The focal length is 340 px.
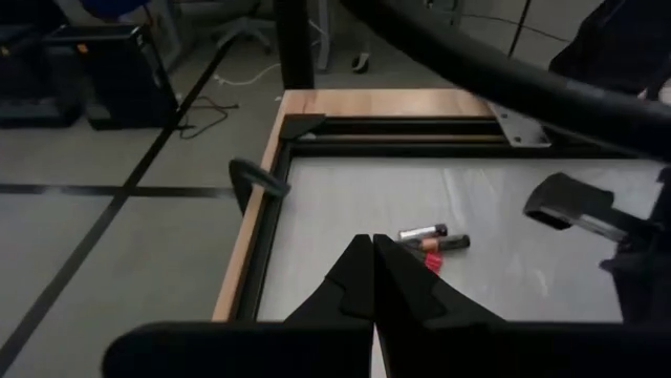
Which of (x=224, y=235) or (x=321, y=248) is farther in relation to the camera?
(x=224, y=235)

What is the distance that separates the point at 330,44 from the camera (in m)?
2.737

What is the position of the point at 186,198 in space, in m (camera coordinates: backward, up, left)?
(-1.560, -0.030, 0.699)

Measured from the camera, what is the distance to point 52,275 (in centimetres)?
129.4

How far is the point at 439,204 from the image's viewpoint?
0.372 meters

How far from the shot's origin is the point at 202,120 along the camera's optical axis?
2042 mm

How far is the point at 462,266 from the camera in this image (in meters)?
0.316

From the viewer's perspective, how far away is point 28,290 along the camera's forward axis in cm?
124.9

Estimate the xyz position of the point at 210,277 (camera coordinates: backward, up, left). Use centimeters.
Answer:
(-125.5, -31.6, 47.3)

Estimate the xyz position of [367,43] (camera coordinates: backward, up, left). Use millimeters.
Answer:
(-2731, 1199, -238)

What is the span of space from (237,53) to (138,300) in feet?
7.077

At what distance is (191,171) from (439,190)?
1571 millimetres

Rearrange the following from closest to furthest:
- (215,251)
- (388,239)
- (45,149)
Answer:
(388,239)
(215,251)
(45,149)

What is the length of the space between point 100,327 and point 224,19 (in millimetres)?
2780

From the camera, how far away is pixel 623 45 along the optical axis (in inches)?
12.79

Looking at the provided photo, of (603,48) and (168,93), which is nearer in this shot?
(603,48)

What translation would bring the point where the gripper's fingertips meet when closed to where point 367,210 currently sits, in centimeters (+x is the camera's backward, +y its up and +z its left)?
(-26.0, -0.1, -2.2)

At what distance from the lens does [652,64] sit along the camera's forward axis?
32.9 cm

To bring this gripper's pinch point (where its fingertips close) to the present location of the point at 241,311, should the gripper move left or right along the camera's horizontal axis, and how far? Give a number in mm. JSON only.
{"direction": "left", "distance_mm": 91}

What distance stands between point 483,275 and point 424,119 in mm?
235

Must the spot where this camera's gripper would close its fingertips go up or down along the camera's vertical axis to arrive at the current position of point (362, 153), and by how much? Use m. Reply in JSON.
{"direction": "up", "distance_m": 0.068}

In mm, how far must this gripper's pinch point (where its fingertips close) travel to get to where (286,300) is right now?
210

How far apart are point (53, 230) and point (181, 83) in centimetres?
133.2

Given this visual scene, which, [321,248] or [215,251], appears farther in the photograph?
[215,251]

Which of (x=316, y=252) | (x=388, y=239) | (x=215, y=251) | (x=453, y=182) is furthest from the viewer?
(x=215, y=251)

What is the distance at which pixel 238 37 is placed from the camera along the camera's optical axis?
2969mm

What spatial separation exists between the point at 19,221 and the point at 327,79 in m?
1.824
